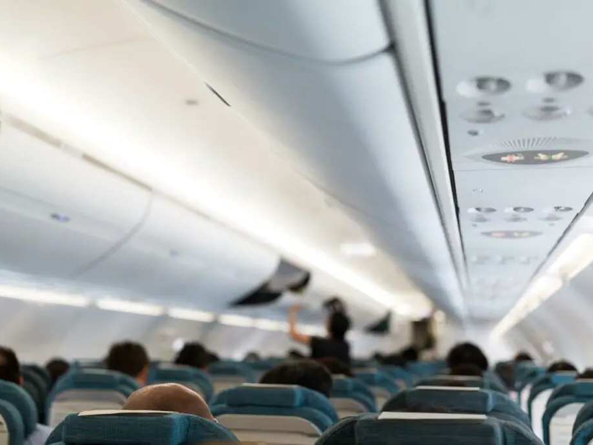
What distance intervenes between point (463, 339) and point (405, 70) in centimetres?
2568

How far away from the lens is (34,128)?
473 centimetres

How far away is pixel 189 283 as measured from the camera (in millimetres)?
9753

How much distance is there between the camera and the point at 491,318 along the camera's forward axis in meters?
19.9

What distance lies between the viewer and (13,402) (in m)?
4.03

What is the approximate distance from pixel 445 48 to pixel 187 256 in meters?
6.56

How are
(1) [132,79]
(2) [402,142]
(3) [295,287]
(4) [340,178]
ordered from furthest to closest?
(3) [295,287] > (1) [132,79] > (4) [340,178] > (2) [402,142]

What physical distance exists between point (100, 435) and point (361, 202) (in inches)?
116

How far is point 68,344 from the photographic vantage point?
10.4 metres

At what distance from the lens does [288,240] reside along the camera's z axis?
1211cm

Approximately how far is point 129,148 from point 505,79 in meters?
4.55

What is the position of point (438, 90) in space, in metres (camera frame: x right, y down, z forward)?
(0.49, -0.45, 2.64)

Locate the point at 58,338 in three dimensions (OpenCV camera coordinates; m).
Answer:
(-3.08, 1.50, 10.06)

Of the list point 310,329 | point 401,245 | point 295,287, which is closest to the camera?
point 401,245

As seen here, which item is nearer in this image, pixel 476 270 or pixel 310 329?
pixel 476 270

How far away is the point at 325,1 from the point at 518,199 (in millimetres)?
2995

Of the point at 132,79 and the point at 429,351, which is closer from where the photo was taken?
the point at 132,79

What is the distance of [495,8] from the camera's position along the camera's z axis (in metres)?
1.92

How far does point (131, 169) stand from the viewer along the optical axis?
20.0 feet

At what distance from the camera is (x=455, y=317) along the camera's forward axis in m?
21.2

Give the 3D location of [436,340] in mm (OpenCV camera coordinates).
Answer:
(5380, 4529, 29595)

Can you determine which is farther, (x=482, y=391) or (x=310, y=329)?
(x=310, y=329)

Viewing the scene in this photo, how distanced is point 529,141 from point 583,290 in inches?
276
